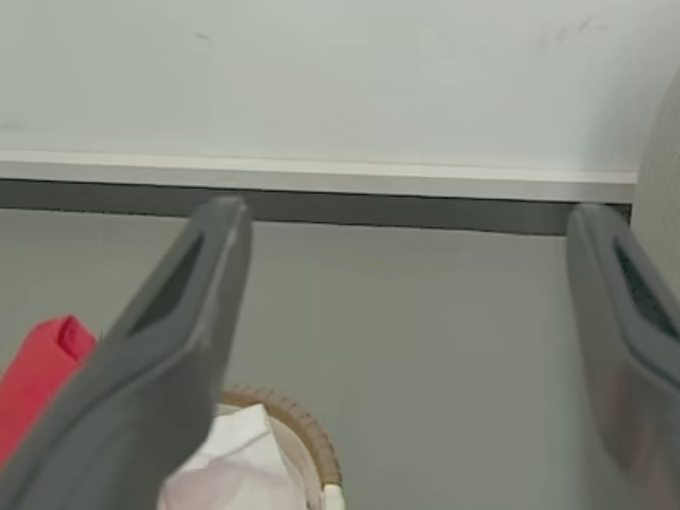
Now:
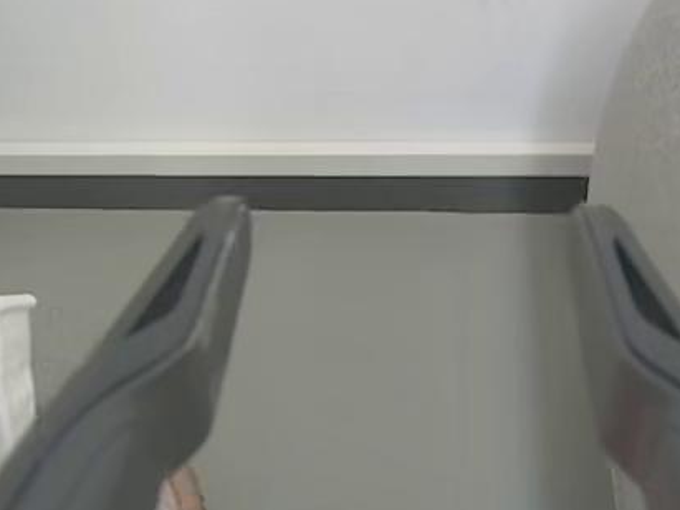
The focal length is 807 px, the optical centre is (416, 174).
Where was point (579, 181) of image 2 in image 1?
[624, 207]
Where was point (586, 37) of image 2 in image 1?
[632, 77]
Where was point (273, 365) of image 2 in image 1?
[343, 359]
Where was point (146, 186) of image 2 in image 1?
[230, 198]
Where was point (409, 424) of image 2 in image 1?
[464, 416]
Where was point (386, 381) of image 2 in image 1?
[443, 378]
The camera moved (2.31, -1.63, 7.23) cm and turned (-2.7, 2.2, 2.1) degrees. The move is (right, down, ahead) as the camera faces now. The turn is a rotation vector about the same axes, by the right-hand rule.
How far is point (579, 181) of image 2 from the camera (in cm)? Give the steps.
Match in image 1: (624, 207)
Lens distortion: small
With the camera's turn undone = (624, 207) rotated by (2.7, -2.2, -2.1) degrees = (592, 162)
Shift in y = 162 - 181 = -19 px
Pixels from centre = 162 - 174 = -12 px
Depth = (focal length · move down - pixels from centre · move ahead) / shift = (807 · (-1.63) - (-12) · 7.23) / (-19) = (-1315.41 - (-86.76)) / (-19) = -1228.65 / (-19) = 64.7 cm
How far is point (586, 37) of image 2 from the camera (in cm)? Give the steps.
Match in image 1: (632, 77)
Lens distortion: small
With the camera's turn undone = (632, 77) rotated by (2.7, -2.2, -2.1) degrees = (596, 32)
Shift in x = 596 - 586 = 10 px
Pixels from centre = 596 - 416 = 180 px
Depth = (focal length · move right - pixels from centre · move ahead) / shift = (807 · 2.31 - 180 · 7.23) / 10 = (1864.17 - 1301.4) / 10 = 562.77 / 10 = 56.3 cm
